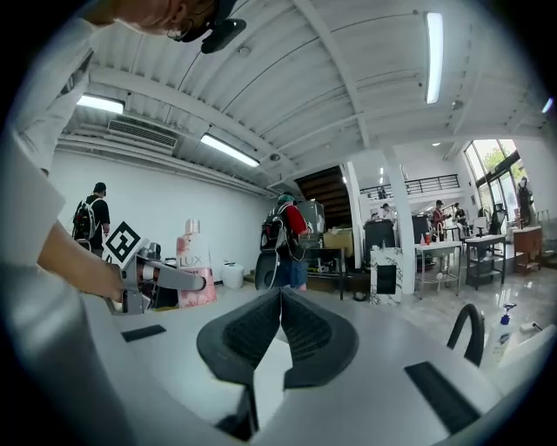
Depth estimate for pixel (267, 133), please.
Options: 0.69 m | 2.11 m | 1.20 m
2.11 m
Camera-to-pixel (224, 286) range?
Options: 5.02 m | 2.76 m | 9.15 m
2.76 m
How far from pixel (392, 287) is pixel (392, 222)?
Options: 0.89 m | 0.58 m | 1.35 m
1.35 m
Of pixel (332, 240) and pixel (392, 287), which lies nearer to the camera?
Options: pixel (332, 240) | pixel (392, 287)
pixel (392, 287)
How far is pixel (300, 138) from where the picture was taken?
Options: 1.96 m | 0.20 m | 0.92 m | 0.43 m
1.96 m
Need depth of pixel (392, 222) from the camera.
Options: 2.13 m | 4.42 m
2.13 m
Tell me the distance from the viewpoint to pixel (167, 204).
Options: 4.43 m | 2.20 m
2.20 m
